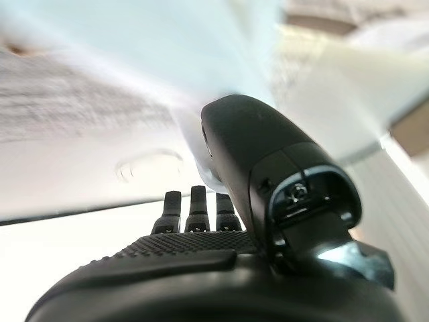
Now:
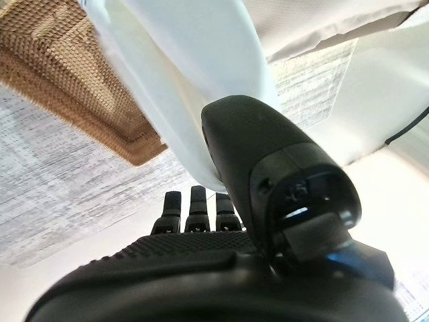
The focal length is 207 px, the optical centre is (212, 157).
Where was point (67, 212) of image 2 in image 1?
out of view
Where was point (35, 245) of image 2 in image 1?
out of view
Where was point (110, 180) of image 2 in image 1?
[19, 86]
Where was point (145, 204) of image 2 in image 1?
[60, 135]
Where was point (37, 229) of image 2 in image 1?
out of view
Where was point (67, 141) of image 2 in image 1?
out of view
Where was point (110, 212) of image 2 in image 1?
[14, 127]
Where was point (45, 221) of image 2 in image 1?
out of view
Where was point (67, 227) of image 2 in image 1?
out of view
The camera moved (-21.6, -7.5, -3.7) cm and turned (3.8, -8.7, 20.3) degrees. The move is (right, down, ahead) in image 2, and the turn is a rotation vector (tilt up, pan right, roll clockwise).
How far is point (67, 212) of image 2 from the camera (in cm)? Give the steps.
Same point in image 1: out of view, so can't triangulate
Depth ~ 108.0 cm
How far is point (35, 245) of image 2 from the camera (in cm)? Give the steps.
Same point in image 1: out of view, so can't triangulate
Depth ~ 114.6 cm
